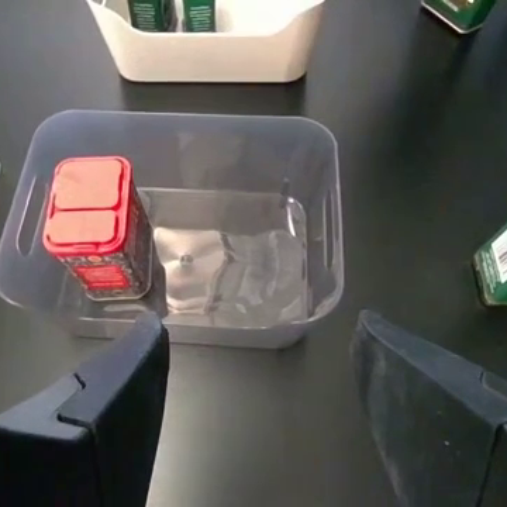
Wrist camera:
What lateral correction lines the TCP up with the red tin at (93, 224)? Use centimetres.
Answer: 8.1 cm to the left
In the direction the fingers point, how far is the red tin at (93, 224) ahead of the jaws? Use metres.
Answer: 0.156 m
